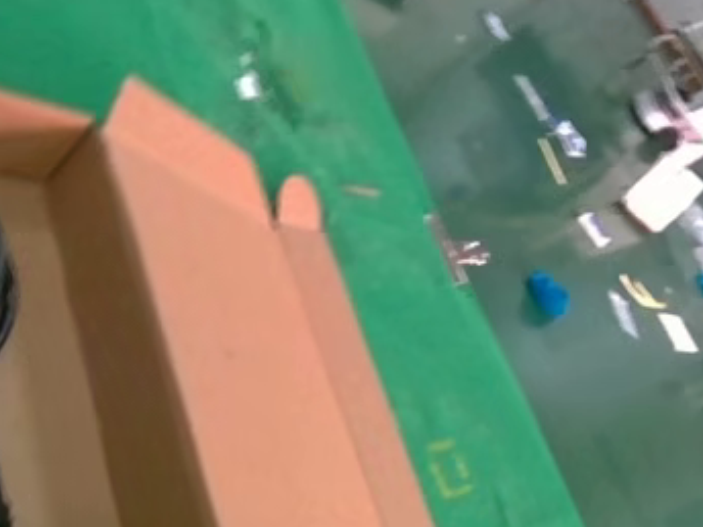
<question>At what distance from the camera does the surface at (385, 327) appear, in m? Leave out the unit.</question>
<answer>0.60</answer>
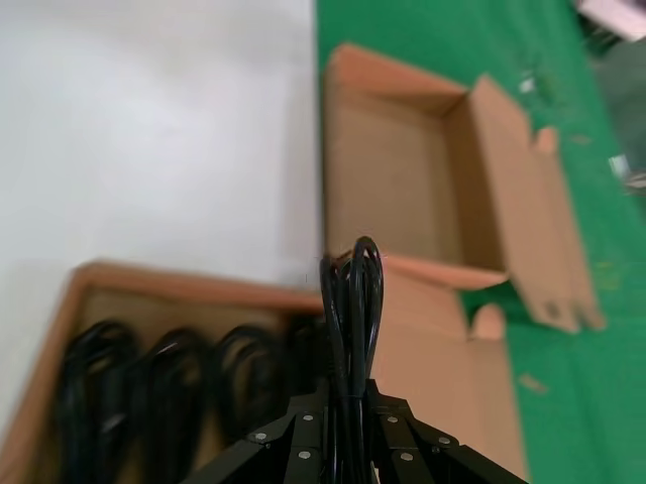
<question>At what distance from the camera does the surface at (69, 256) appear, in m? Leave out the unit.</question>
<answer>0.28</answer>
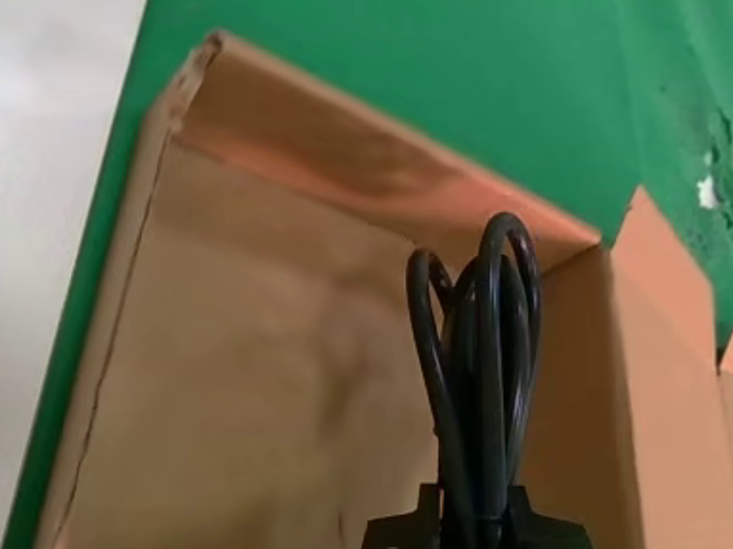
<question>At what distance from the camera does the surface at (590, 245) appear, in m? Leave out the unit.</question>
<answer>0.30</answer>
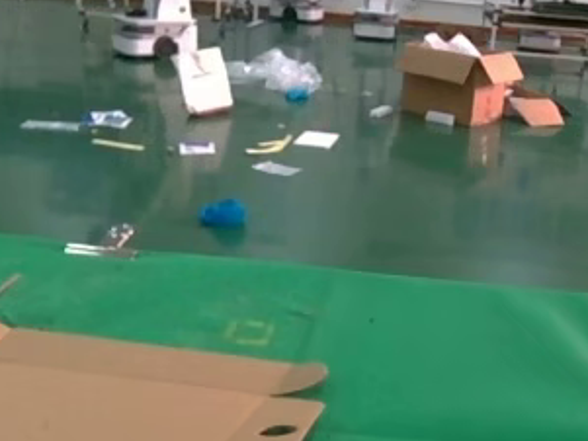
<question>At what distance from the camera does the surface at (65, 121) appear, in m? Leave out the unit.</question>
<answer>4.02</answer>
